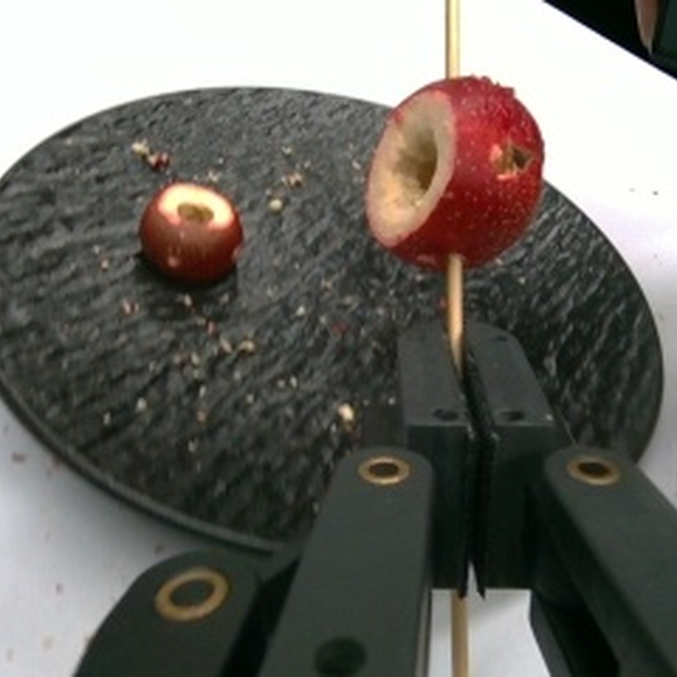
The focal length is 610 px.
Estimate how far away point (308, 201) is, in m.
0.23
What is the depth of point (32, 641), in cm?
12.0
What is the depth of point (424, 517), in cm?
6.3
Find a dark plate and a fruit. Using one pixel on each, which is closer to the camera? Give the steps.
Dark plate: pixel (179, 387), depth ≈ 15.4 cm
Fruit: pixel (452, 190), depth ≈ 8.6 cm
Depths: 8.6 < 15.4
Answer: fruit
